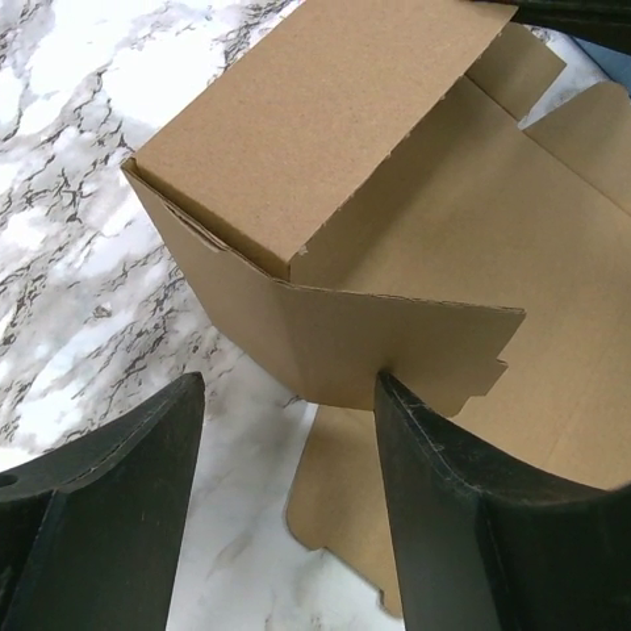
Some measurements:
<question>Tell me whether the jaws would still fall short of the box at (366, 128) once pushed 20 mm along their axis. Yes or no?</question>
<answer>Yes.</answer>
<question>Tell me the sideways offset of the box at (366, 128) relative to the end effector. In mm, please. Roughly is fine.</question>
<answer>Right: 21 mm.</answer>
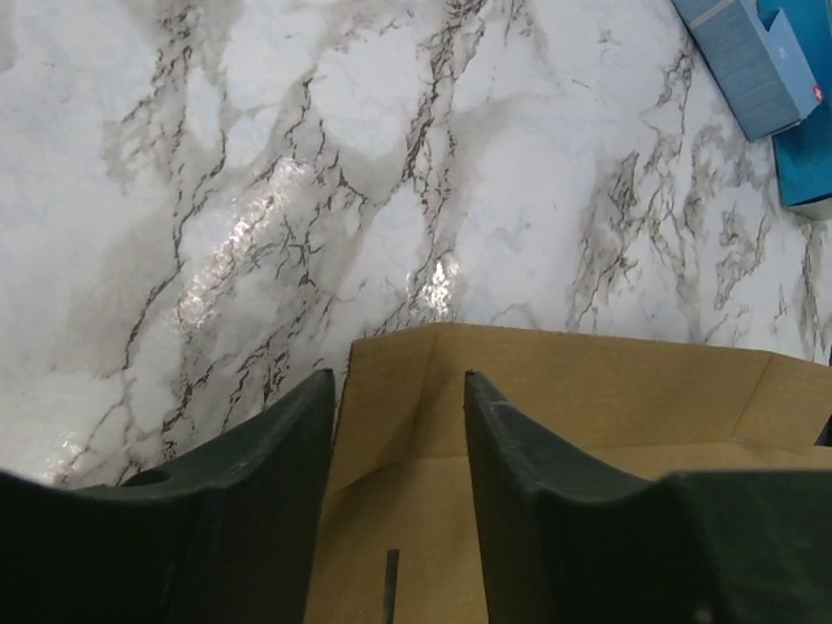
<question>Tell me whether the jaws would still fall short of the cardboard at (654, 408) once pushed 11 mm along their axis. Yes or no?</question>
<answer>Yes.</answer>
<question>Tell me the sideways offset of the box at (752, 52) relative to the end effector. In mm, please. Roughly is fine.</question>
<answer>Right: 207 mm.</answer>
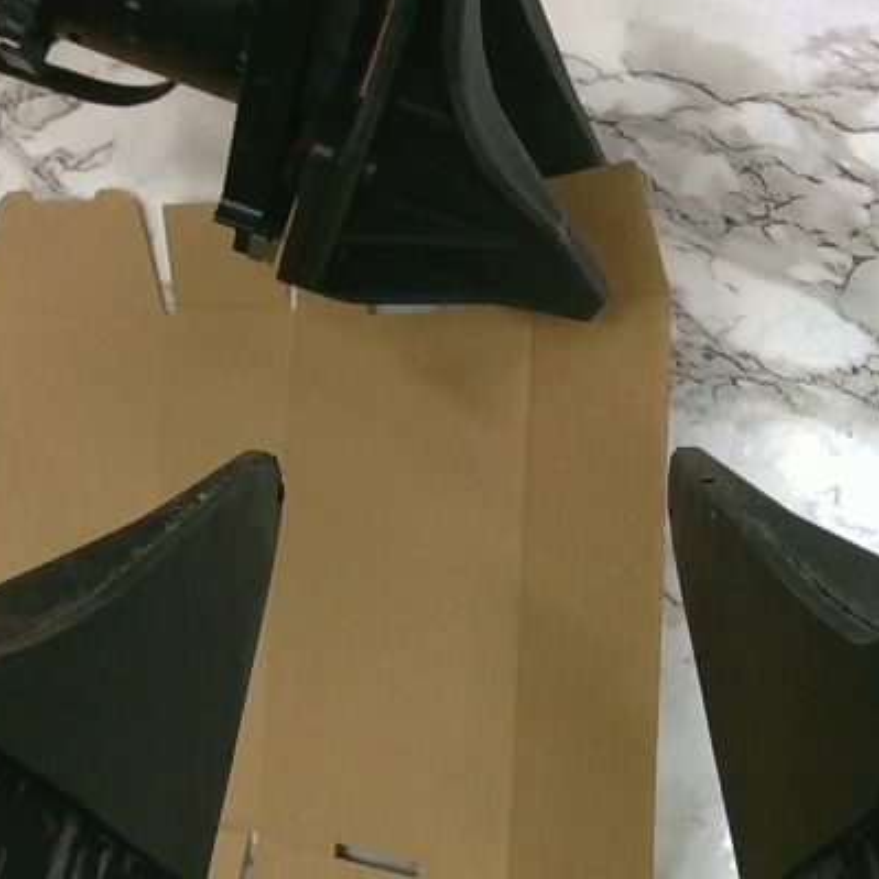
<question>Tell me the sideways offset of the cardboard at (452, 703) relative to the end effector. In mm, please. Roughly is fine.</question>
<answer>Left: 11 mm.</answer>
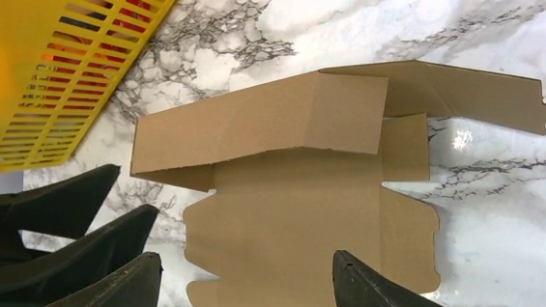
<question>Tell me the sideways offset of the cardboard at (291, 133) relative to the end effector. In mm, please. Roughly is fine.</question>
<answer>Right: 24 mm.</answer>
